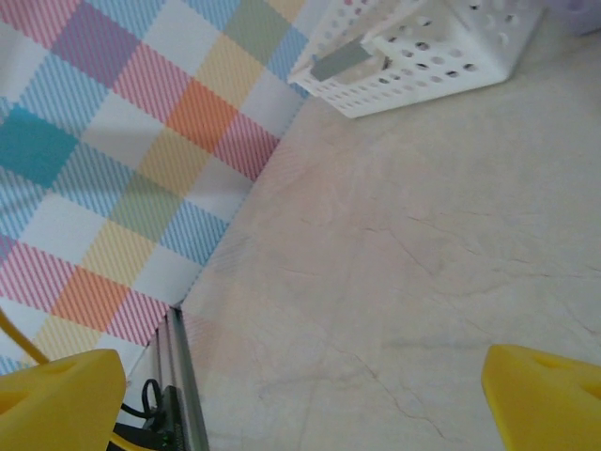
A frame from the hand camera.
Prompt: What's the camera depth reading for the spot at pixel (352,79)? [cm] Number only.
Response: 31.5

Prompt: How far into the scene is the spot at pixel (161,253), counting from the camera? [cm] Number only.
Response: 62.2

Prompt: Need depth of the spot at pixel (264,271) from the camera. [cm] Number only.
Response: 40.1

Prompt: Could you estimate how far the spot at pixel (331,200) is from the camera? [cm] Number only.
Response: 35.8

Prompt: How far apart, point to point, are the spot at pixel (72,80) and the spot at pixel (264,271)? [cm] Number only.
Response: 40.8

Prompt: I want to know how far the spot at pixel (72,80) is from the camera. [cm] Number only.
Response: 52.8

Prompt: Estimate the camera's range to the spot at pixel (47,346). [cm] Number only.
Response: 58.4

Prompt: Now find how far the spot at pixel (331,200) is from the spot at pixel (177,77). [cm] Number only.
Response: 37.6

